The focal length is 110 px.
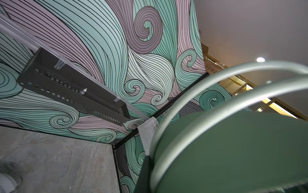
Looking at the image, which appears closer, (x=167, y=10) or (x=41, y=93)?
(x=41, y=93)

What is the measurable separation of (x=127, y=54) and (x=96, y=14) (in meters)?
0.171

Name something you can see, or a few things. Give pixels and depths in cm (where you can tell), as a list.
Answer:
- black perforated metal shelf [66, 87]
- pale mint green headset [233, 150]
- clear rail [25, 35]
- grey marbled tabletop [58, 158]: 54.8 cm

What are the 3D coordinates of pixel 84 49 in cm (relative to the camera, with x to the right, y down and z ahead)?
(-26.5, -18.2, 42.4)

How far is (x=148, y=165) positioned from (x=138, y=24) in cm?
49.4

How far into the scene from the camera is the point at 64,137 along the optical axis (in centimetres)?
63.2

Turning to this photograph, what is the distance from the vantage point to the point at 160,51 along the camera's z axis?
0.562 metres

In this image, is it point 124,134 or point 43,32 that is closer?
point 43,32

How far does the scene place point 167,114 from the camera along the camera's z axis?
0.270ft

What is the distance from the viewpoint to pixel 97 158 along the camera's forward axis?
2.405ft

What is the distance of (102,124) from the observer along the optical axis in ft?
2.446

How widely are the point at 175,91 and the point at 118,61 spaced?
0.473 metres

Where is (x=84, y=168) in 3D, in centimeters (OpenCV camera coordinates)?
(-38.9, 37.1, 62.4)

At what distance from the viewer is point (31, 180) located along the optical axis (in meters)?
0.428

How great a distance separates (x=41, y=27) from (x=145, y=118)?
67.9 centimetres

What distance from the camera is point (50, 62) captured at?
37.3cm

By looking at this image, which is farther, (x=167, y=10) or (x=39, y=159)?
(x=39, y=159)

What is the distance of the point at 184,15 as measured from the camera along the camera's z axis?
1.632 ft
